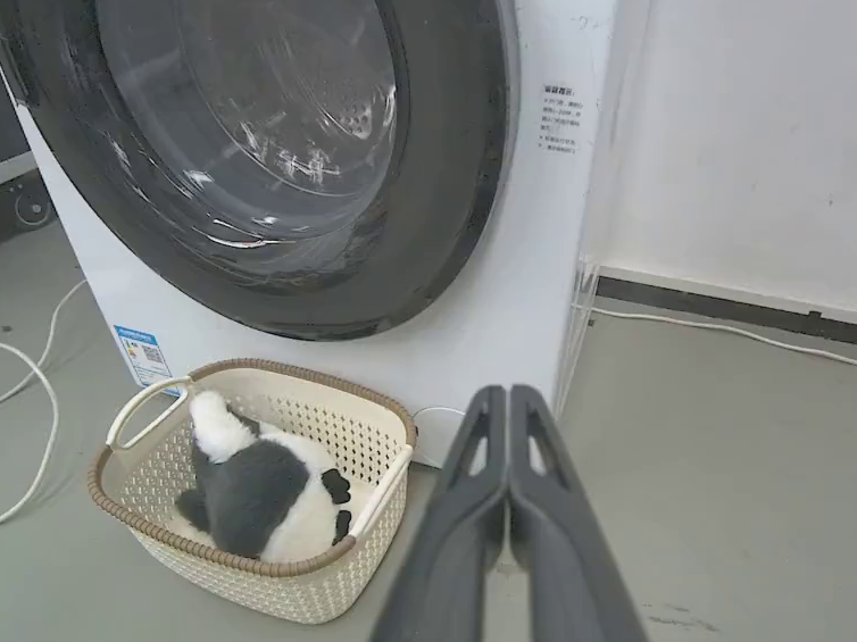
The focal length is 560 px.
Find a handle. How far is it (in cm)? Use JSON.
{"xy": [402, 456], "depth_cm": 54.6}
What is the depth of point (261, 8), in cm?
46.1
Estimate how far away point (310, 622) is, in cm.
56.6
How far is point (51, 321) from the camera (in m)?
0.973
